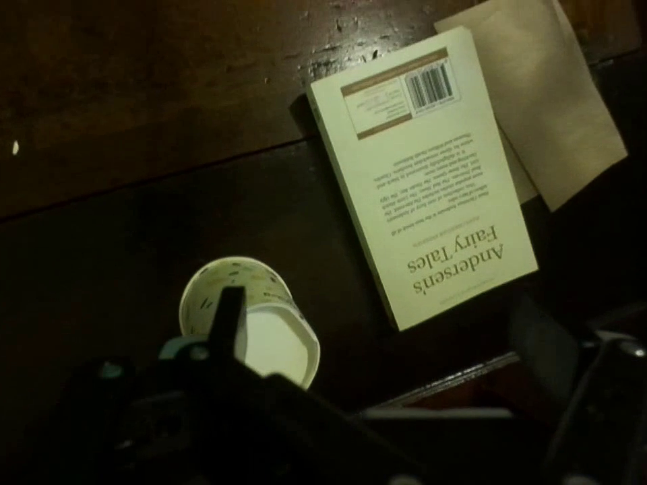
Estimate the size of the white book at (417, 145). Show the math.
Real size ≈ 19.5 cm
Opposite edges: (385, 56), (472, 297)
Apparent size = √((472 - 385)² + (297 - 56)²) = 256 px
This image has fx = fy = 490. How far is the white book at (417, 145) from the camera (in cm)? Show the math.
Depth = focal length · real size / apparent size = 490 · 19.5 / 256 = 37.3 cm
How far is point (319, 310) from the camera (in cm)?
38.6
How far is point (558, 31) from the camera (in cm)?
41.6
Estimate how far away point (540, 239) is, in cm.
42.6
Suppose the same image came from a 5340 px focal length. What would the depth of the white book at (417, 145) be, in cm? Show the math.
Depth = focal length · real size / apparent size = 5340 · 19.5 / 256 = 406.8 cm
